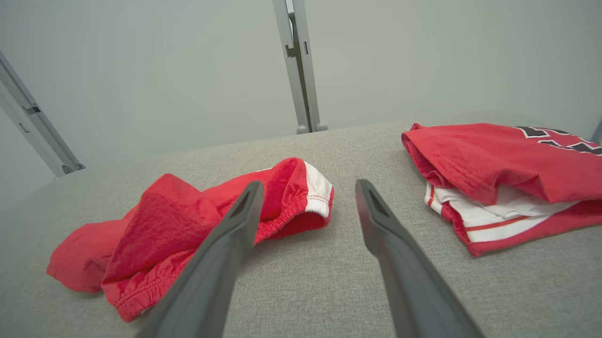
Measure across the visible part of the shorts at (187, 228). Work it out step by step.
Physical size ≈ 26.2 cm
Edge pixels: (67, 287), (314, 167)
Size in pixels = √((314 − 67)² + (287 − 167)²) = 275 px
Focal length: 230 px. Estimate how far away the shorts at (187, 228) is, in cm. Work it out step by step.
Distance = focal length × physical size / size in pixels = 230 × 26.2 / 275 = 21.9 cm
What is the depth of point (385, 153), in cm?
33.7
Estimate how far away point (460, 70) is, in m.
0.702
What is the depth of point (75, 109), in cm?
84.8
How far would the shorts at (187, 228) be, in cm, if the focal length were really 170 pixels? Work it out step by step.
Distance = focal length × physical size / size in pixels = 170 × 26.2 / 275 = 16.2 cm
